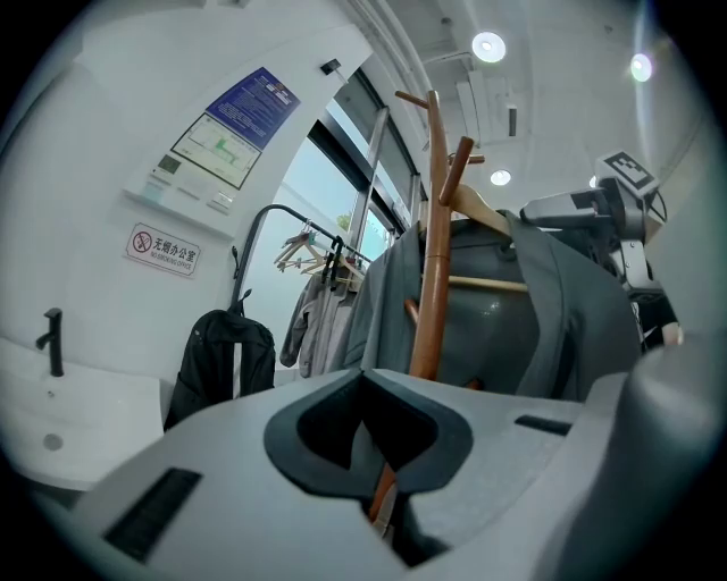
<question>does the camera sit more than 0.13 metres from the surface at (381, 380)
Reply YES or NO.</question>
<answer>NO</answer>
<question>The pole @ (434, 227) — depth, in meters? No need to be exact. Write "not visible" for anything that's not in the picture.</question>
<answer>around 0.2 metres</answer>
